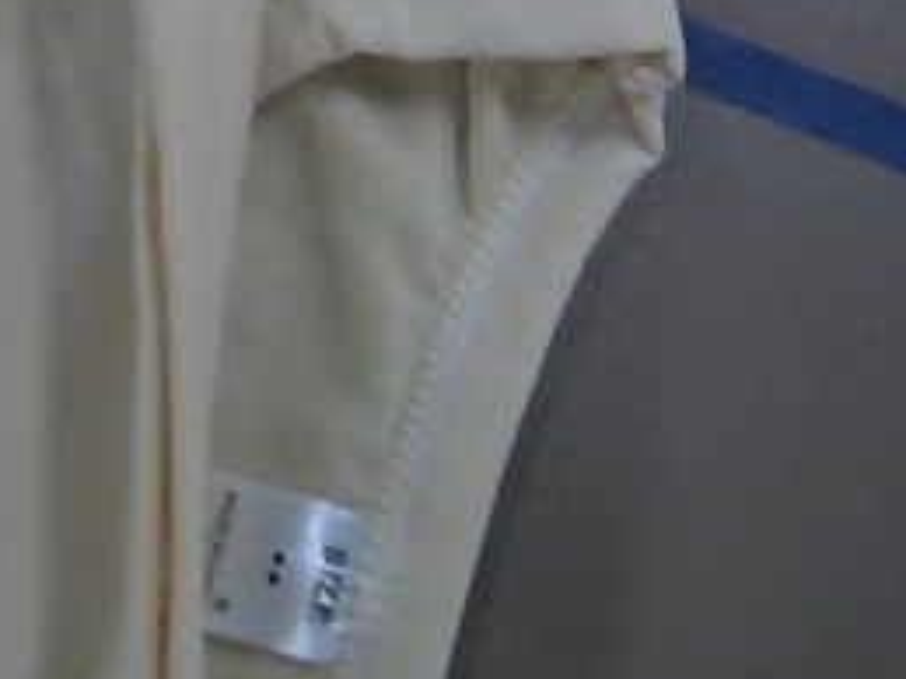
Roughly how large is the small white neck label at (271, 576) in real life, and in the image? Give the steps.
True span ≈ 2.1 cm
Edges: (253, 644), (295, 493)
Apparent span = √((295 − 253)² + (644 − 493)²) = 157 px
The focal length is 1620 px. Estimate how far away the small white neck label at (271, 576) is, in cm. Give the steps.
Distance = focal length × true span ÷ apparent span = 1620 × 2.1 ÷ 157 = 21.7 cm
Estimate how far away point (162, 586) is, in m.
0.211
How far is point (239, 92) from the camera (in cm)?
21.7
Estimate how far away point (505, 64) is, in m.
0.230
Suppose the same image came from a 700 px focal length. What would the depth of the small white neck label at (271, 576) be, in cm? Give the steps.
Distance = focal length × true span ÷ apparent span = 700 × 2.1 ÷ 157 = 9.4 cm
